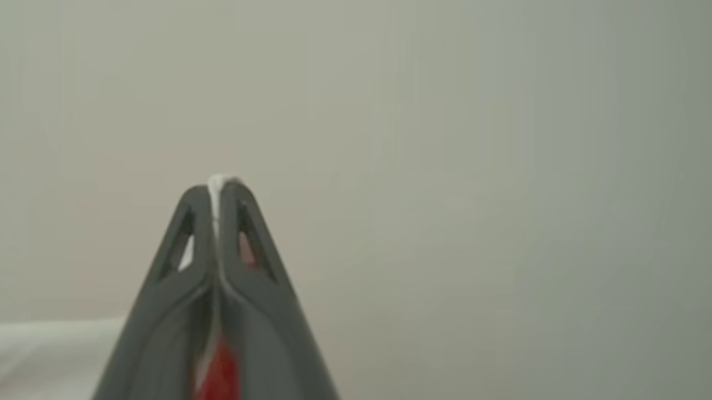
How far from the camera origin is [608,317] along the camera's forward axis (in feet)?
1.061

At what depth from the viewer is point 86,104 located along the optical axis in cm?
29.5

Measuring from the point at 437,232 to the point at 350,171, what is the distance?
5.9cm

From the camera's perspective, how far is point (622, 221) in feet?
1.038

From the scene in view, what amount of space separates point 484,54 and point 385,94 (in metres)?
0.057

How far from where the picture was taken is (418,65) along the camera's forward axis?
1.010 ft

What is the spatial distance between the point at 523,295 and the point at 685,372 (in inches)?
3.47

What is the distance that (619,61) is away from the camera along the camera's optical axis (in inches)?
12.28

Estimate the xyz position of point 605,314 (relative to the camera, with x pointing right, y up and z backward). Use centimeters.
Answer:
(12.8, -6.0, -32.4)

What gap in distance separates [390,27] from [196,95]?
0.118m

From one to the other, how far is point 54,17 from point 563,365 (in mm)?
354

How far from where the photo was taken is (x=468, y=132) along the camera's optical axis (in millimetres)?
313

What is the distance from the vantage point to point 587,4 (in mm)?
311

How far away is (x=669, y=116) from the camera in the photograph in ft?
1.025

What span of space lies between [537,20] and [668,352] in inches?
7.40

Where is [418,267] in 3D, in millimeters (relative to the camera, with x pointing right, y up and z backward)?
(33, -37, -320)

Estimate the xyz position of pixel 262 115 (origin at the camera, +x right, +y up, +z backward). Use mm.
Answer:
(-54, 49, -306)

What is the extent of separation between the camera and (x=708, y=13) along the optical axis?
0.310 m
